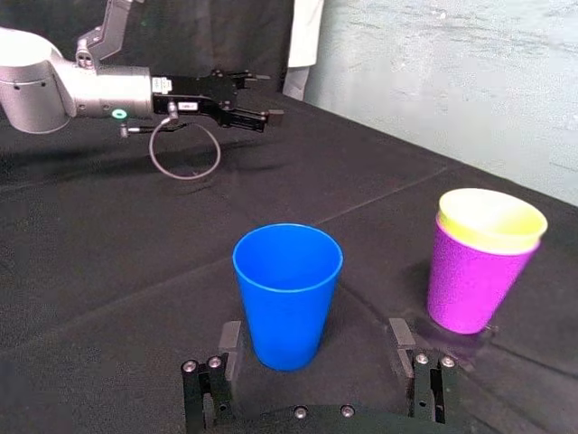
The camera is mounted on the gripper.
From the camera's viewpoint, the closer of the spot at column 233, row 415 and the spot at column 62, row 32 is the spot at column 233, row 415.
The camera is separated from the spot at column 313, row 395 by 221mm.
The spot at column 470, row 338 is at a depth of 261mm.
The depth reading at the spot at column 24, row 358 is 235mm.
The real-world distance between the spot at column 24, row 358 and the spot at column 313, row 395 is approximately 193mm.
